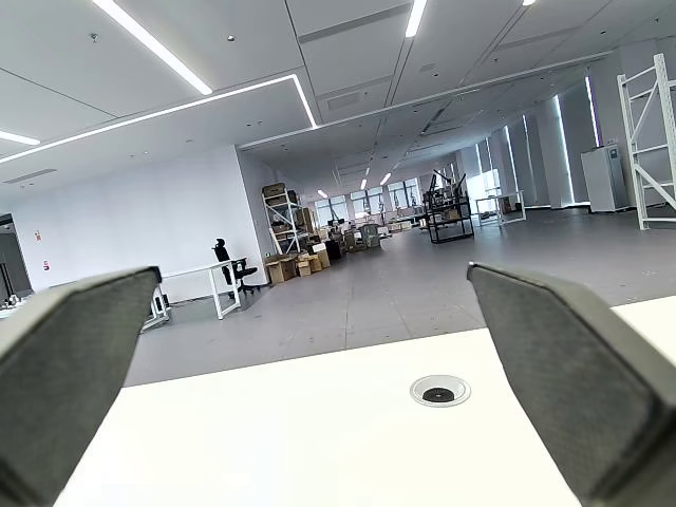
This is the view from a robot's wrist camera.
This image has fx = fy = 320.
The spot at 534,290 or the spot at 321,365, which one's closer?
A. the spot at 534,290 B. the spot at 321,365
-> A
Say the depth of the spot at 57,295.
A. 6 cm B. 13 cm C. 28 cm D. 59 cm
-> A
For the spot at 214,394 and the spot at 79,371, which is farther from the camera?
A. the spot at 214,394 B. the spot at 79,371
-> A
Please report the distance between the lens and the spot at 556,408.
A. 6 cm B. 4 cm
-> A
What distance is the spot at 443,352 from the camera at?
A. 45 cm B. 83 cm
-> A
How far is it from the spot at 443,352 over to the spot at 534,290?
A. 41 cm B. 19 cm
-> A
